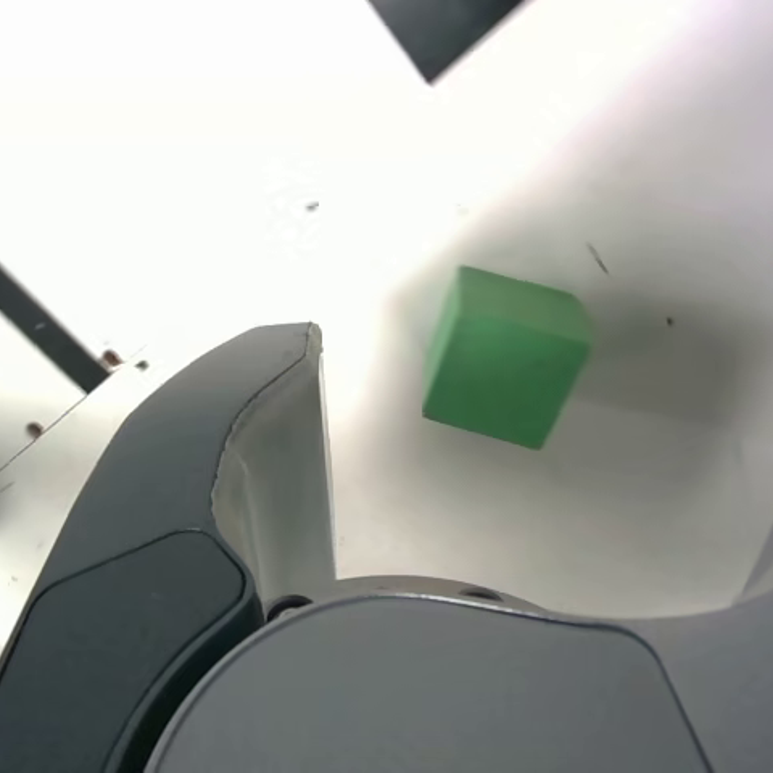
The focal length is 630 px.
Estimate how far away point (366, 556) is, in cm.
29.0
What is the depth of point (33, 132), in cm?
22.4
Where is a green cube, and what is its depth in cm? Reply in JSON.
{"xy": [508, 355], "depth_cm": 18.3}
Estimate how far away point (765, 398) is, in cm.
21.5
